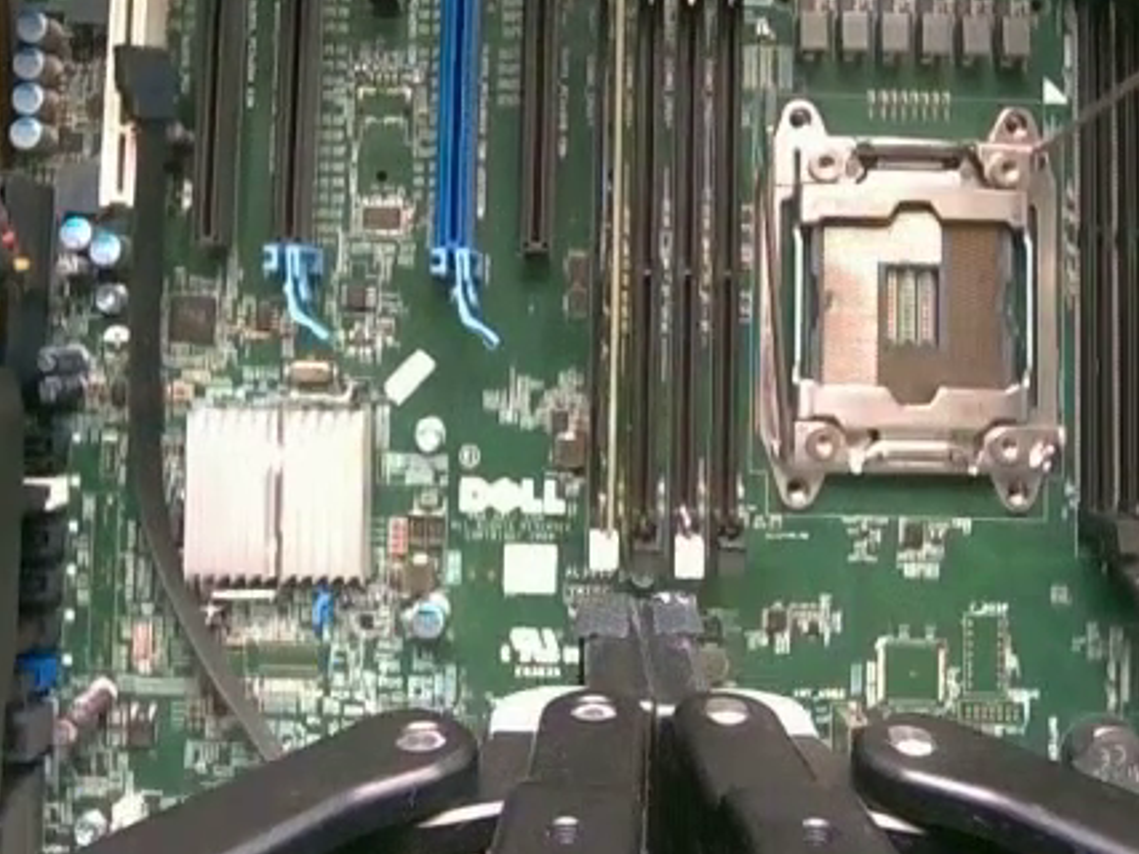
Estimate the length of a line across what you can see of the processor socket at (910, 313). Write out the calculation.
Physical size ≈ 8.5 cm
Edges: (910, 140), (910, 473)
Size in pixels = 473 − 140 = 333 px
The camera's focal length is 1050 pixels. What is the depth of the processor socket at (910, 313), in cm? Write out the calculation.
Depth = focal length × physical size / size in pixels = 1050 × 8.5 / 333 = 26.8 cm
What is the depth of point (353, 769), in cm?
9.4
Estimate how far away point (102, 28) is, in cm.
27.1
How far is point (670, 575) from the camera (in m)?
0.255
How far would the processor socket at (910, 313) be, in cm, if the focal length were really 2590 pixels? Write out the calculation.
Depth = focal length × physical size / size in pixels = 2590 × 8.5 / 333 = 66.1 cm
